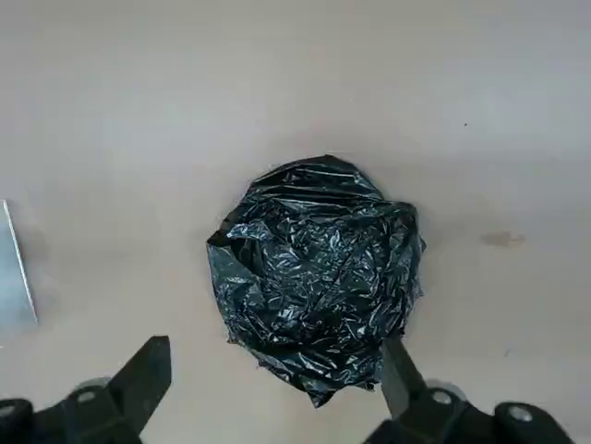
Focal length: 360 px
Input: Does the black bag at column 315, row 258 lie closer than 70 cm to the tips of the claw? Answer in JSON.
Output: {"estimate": true}
